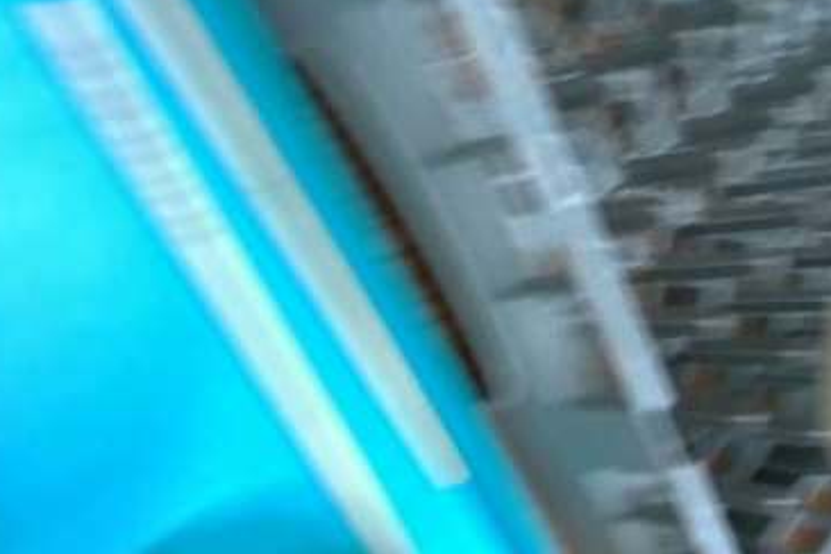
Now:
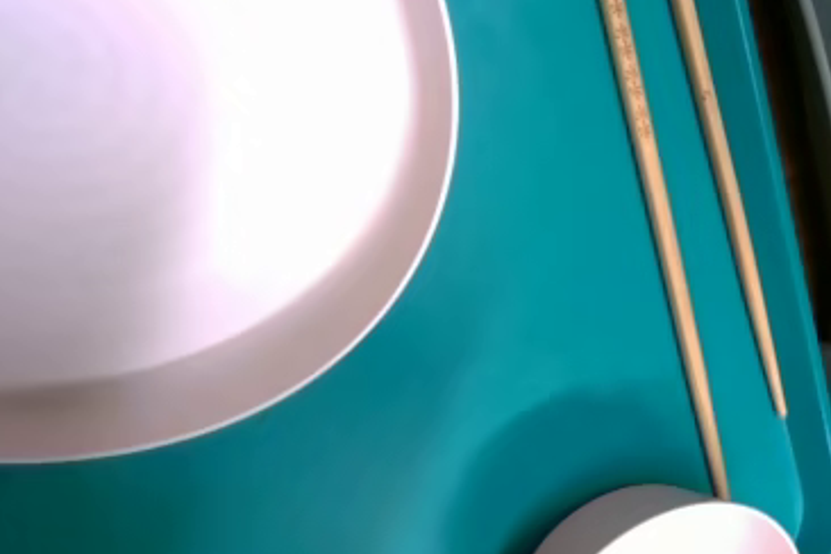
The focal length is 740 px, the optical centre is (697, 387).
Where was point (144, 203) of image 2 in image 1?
out of view
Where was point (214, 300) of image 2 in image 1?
out of view
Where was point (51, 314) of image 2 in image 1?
out of view
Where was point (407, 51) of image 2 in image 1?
out of view
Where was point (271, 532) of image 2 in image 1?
out of view
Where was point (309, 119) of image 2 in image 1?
out of view
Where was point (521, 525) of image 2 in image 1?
out of view
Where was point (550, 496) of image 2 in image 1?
out of view
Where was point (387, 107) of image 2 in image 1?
out of view
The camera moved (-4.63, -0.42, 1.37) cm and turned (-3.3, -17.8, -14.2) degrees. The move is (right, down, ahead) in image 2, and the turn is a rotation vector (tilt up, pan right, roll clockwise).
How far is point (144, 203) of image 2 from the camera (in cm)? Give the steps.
Same point in image 1: out of view, so can't triangulate
Estimated depth ~ 19.0 cm
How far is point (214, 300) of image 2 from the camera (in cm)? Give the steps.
Same point in image 1: out of view, so can't triangulate
Estimated depth ~ 20.3 cm
